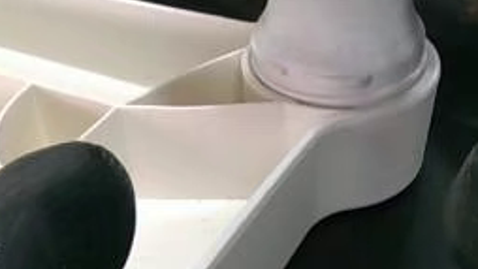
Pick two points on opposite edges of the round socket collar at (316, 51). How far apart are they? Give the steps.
Actual size ≈ 4.9 cm
Endpoints: (248, 56), (427, 45)
Apparent size = √((427 - 248)² + (56 - 45)²) = 179 px
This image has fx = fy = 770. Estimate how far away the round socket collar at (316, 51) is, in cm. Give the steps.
Distance = focal length · actual size / apparent size = 770 · 4.9 / 179 = 21.1 cm
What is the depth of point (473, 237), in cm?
9.5
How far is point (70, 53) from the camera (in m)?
0.266
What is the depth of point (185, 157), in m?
0.214
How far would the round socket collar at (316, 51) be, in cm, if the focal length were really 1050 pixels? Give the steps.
Distance = focal length · actual size / apparent size = 1050 · 4.9 / 179 = 28.7 cm
